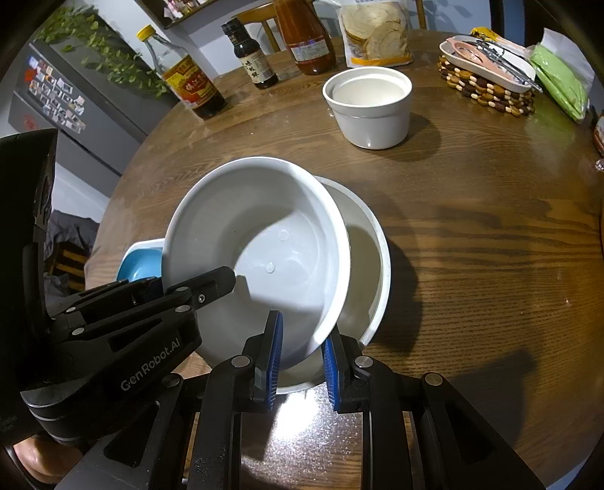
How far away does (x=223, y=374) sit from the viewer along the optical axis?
0.07 metres

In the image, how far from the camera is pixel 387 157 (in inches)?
7.91

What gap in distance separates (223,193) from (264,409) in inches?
4.86

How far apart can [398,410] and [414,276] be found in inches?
4.82

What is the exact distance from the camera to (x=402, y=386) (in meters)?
0.07

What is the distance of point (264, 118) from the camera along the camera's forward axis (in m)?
0.30

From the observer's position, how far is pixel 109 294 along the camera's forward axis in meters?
0.10

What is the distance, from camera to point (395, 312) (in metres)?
0.15

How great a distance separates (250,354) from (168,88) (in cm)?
155.8

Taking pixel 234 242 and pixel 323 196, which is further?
pixel 234 242

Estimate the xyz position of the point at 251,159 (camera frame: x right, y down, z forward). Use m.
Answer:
(-0.027, -0.055, 0.120)

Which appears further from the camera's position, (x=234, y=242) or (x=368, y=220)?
(x=234, y=242)

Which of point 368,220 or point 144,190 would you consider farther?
point 144,190

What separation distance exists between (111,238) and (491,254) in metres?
0.60

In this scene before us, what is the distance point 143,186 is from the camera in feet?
1.24

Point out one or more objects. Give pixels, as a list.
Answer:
- large white bowl (372, 264)
- yellow cap (146, 32)

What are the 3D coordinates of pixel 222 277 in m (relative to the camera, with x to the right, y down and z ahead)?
(-0.051, 0.013, 0.146)

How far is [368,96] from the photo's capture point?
19.2cm
